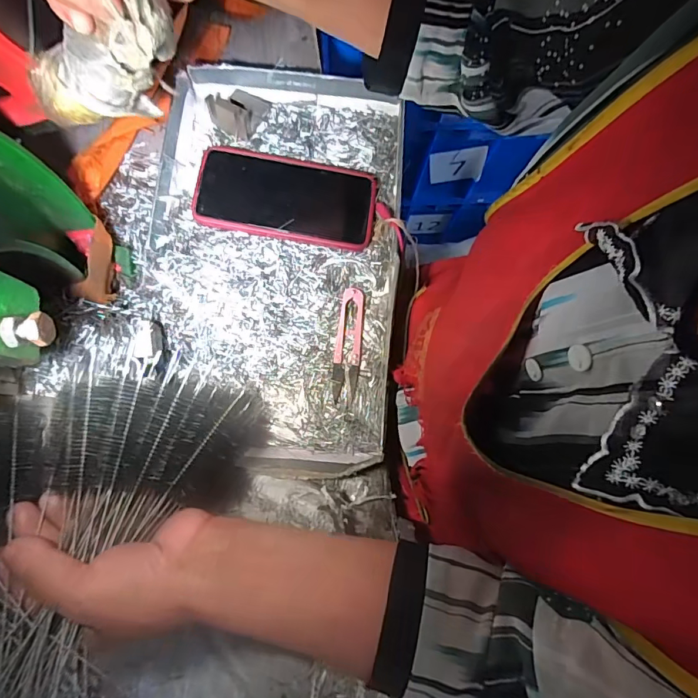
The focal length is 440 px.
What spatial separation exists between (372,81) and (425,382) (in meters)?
0.233

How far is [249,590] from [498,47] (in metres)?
0.360

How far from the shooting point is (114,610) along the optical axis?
0.726 feet

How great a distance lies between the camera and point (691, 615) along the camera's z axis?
0.505 feet

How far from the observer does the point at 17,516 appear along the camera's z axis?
0.255 metres

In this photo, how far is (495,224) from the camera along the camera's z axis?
0.316 meters

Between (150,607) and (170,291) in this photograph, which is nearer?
(150,607)

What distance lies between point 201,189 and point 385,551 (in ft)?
1.079

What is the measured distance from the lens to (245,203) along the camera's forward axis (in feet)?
1.301

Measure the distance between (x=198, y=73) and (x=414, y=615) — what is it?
47.8 centimetres

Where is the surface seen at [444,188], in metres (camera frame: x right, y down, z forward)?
(0.190, -0.319, 0.874)

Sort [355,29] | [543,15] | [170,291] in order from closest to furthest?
[543,15]
[355,29]
[170,291]

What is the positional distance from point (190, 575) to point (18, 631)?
0.322 ft

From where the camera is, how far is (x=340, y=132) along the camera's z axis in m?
0.434

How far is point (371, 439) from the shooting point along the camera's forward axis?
14.84 inches

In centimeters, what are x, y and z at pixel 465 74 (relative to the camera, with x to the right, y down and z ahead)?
(8.0, -18.9, 30.1)

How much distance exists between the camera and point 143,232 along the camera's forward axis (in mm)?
404

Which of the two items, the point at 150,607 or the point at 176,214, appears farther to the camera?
the point at 176,214

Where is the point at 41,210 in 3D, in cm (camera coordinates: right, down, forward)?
(-23.7, -10.7, 33.7)

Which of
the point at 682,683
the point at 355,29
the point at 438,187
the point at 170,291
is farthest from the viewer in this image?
the point at 438,187

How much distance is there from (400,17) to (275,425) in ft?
1.001

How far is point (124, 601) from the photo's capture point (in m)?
0.222

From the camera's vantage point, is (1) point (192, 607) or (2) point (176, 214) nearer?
(1) point (192, 607)
